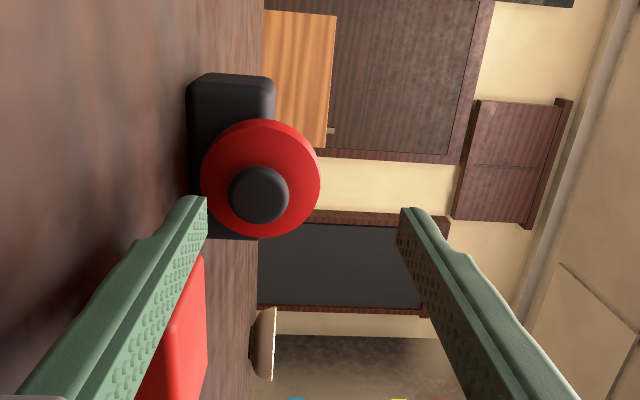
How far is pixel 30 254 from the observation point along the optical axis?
0.322 feet

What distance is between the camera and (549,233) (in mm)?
3232

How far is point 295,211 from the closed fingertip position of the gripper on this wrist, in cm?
6.2

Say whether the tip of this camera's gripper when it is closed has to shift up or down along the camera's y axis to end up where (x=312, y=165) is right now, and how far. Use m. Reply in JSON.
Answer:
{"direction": "up", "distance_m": 0.027}

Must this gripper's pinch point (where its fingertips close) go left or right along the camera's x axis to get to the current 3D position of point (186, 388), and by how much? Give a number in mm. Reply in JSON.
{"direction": "left", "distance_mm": 39}

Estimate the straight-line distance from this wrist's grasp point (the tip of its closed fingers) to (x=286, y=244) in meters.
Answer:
2.994

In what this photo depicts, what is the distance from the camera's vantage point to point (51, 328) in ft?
0.357

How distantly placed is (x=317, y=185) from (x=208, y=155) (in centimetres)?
6.1

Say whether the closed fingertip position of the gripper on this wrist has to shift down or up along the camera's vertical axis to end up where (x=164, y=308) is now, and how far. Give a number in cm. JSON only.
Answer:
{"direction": "down", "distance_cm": 2.1}

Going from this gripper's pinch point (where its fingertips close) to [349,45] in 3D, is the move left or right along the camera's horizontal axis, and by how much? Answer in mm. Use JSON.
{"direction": "right", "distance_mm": 195}

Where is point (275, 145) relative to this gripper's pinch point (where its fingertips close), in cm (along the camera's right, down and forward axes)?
(-1.7, -3.7, 4.6)

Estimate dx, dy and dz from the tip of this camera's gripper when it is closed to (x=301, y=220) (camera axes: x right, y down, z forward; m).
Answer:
(-0.004, 0.004, 0.067)

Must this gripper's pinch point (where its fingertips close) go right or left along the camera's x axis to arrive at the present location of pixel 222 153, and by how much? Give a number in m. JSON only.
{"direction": "left", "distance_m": 0.045}

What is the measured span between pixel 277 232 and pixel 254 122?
0.064 metres

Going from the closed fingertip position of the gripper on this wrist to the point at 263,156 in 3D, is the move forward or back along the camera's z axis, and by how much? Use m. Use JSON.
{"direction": "forward", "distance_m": 0.047}

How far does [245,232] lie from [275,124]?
6.5cm

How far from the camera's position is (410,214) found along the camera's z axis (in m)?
0.161

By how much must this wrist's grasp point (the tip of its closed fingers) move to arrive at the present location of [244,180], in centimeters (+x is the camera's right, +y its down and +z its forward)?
(-3.1, -1.8, 3.5)

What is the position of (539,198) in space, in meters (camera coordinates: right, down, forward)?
(1.655, -0.011, 3.067)

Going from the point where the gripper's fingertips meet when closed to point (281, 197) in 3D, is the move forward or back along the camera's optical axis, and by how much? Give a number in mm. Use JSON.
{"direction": "forward", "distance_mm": 40}
